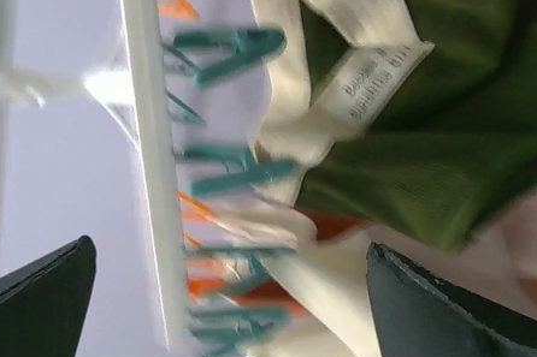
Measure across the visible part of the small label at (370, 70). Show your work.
True size: about 3.4 cm
Opposite edges: (348, 53), (396, 91)
Size in the image = sqrt((396 - 348)^2 + (91 - 53)^2) = 61 px
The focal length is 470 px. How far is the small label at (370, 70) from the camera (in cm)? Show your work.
Depth = focal length * true size / size in the image = 470 * 3.4 / 61 = 26.2 cm
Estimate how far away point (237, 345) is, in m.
0.343
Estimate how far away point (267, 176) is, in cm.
24.5
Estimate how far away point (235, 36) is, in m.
0.242
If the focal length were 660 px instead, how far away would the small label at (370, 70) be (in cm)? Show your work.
Depth = focal length * true size / size in the image = 660 * 3.4 / 61 = 36.8 cm
